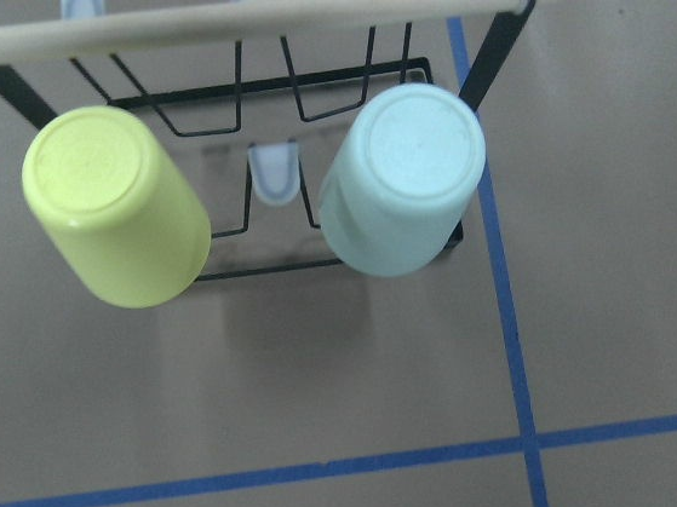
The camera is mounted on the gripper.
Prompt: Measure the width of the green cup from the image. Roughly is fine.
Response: It's about 59 millimeters across.

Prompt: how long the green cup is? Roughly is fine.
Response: About 92 millimeters, I think.

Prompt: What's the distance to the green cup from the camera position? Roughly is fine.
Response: It's 215 millimeters away.

